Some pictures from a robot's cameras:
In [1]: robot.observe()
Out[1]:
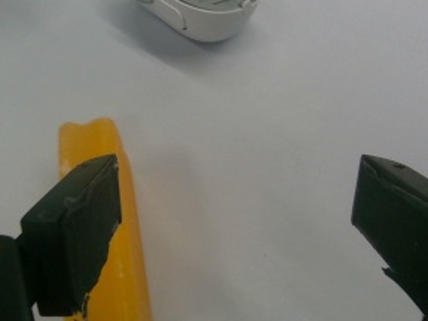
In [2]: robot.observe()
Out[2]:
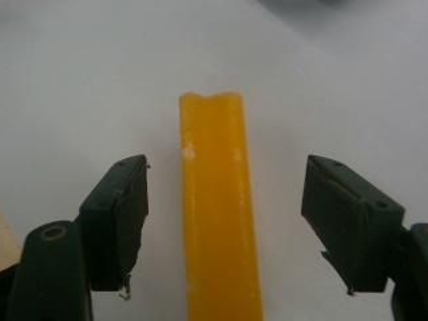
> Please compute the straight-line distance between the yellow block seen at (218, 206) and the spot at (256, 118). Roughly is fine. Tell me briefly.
Close to 10 cm.
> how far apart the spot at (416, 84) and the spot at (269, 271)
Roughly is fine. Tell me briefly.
Best guess: 16 cm.
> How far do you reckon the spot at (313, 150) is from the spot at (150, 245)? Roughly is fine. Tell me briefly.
Roughly 12 cm in a straight line.
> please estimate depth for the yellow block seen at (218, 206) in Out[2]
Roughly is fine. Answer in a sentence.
The depth is 12 cm.
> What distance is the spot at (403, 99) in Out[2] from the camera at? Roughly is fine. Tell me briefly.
Estimated at 20 cm.
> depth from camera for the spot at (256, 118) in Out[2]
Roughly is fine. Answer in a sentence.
The spot at (256, 118) in Out[2] sits about 20 cm away.
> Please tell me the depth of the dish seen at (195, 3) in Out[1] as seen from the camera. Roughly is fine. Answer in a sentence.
I'd say 24 cm.
